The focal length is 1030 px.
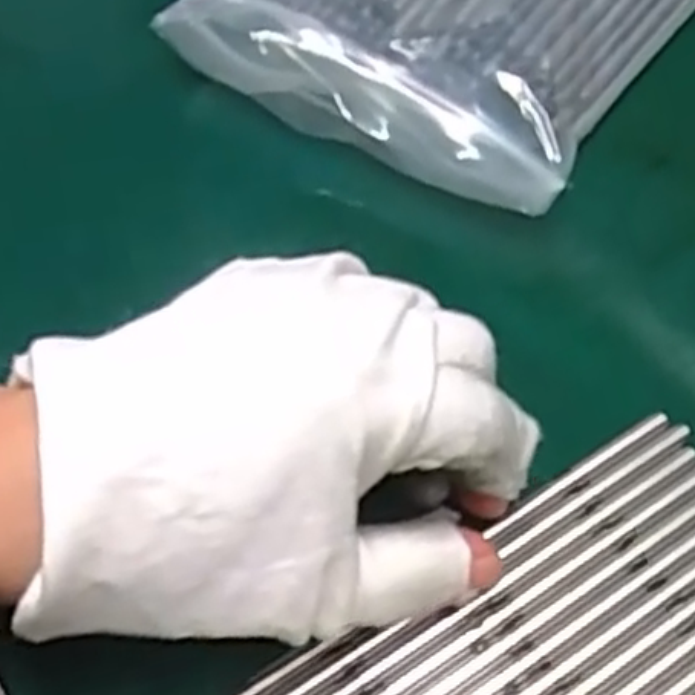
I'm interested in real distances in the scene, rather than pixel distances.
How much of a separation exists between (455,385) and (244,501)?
53 millimetres

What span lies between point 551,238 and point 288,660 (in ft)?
0.443

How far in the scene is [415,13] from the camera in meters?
0.327

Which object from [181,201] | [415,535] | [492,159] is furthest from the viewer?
[181,201]

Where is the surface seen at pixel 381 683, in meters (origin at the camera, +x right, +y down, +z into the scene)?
(0.008, 0.076, 0.238)

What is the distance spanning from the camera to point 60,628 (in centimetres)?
20.6

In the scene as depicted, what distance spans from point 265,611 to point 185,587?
17 mm

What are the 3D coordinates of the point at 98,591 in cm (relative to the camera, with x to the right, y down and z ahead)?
(-4.6, 4.6, 20.1)

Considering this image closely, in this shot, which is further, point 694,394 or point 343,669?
point 694,394

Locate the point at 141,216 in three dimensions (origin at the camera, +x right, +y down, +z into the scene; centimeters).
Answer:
(-6.8, -4.4, 34.7)

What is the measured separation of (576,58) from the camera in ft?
1.046

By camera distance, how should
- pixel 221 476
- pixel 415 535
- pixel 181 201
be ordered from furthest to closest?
pixel 181 201 > pixel 415 535 > pixel 221 476

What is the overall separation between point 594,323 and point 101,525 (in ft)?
0.536

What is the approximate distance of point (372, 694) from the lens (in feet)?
0.778

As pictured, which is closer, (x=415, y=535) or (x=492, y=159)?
(x=415, y=535)

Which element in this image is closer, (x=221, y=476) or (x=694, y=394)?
(x=221, y=476)

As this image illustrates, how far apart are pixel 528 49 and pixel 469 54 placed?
0.064ft

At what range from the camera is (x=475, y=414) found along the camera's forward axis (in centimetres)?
22.0

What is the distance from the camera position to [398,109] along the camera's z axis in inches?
11.76

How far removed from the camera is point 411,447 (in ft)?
0.690

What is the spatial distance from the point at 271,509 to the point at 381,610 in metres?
0.039

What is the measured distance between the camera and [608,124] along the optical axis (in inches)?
12.51

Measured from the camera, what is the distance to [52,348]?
0.727 ft
